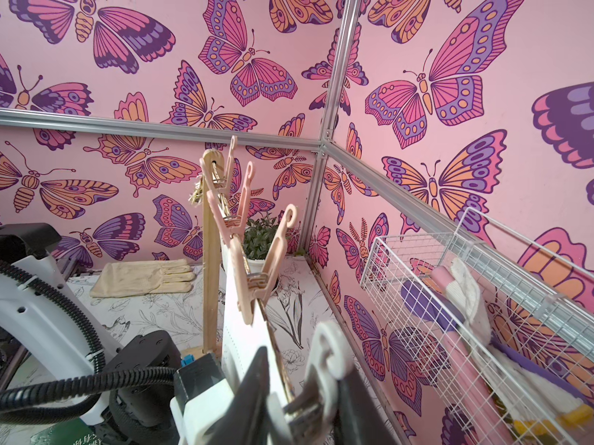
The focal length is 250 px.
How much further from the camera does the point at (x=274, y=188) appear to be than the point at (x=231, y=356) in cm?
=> 66.8cm.
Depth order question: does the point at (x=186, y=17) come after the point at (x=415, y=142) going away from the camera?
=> Yes.
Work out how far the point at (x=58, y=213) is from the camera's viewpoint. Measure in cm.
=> 67.8cm.
